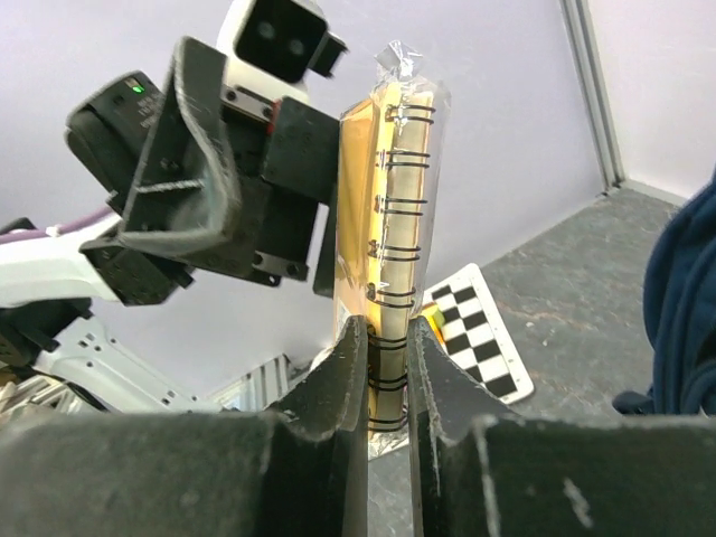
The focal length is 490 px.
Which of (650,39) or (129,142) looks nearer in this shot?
(129,142)

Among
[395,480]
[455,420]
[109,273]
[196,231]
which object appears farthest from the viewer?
[395,480]

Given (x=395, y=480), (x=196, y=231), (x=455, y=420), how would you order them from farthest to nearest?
(x=395, y=480), (x=196, y=231), (x=455, y=420)

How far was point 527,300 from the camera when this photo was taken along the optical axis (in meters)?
0.728

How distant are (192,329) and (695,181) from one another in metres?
0.866

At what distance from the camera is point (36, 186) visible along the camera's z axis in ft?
2.307

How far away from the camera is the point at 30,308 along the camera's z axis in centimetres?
49.9

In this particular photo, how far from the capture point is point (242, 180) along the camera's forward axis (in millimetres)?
249

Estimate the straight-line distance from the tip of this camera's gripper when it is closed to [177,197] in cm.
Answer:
11.8

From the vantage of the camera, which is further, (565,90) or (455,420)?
(565,90)

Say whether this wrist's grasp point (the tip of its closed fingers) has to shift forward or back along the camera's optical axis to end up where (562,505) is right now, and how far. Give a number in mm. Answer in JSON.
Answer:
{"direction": "back", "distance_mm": 115}

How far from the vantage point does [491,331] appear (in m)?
0.709

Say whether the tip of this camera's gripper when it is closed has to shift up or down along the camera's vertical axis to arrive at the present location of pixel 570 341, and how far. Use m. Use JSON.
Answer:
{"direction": "down", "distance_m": 0.081}

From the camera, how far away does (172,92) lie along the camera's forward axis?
224 mm

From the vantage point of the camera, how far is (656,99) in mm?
714

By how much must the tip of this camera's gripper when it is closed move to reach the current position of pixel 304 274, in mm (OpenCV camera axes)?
(-39, -14, 123)

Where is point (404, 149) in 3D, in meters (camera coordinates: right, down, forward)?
(0.013, -0.031, 0.127)

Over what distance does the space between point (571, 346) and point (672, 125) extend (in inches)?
15.51

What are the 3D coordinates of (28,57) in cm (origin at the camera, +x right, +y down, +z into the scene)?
(-41.3, -26.6, 64.0)

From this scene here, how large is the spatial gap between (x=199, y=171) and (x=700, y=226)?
0.207 m

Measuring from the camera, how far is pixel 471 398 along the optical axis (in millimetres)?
84

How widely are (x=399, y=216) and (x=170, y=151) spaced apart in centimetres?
13.8

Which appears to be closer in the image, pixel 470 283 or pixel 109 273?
pixel 109 273

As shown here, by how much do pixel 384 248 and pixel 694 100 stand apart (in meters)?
0.735

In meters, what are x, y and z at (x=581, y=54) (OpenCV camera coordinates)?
(0.382, -0.366, 0.796)

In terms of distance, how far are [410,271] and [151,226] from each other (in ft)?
0.441

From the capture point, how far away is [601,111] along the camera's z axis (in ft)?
2.746
